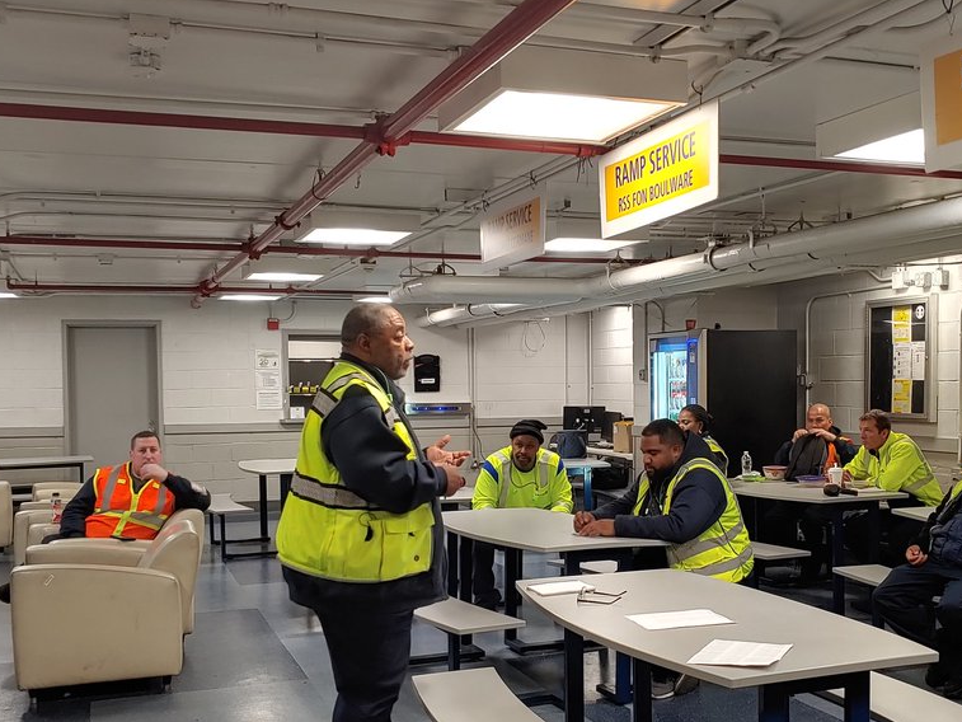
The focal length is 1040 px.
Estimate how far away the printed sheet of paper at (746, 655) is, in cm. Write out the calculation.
Opposite edges: (696, 652), (784, 656)
Actual size ≈ 23.8 cm
Apparent size = √((784 − 696)² + (656 − 652)²) = 88 px
Distance from the camera = focal length × actual size ÷ apparent size = 1040 × 23.8 ÷ 88 = 281.3 cm
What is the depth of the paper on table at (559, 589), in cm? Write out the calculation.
Opposite edges: (526, 591), (592, 584)
Actual size ≈ 23.7 cm
Apparent size = √((592 − 526)² + (591 − 584)²) = 66 px
Distance from the camera = focal length × actual size ÷ apparent size = 1040 × 23.7 ÷ 66 = 373.5 cm
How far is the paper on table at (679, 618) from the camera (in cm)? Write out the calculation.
Opposite edges: (626, 616), (732, 621)
Actual size ≈ 33.3 cm
Apparent size = √((732 − 626)² + (621 − 616)²) = 106 px
Distance from the camera = focal length × actual size ÷ apparent size = 1040 × 33.3 ÷ 106 = 326.7 cm
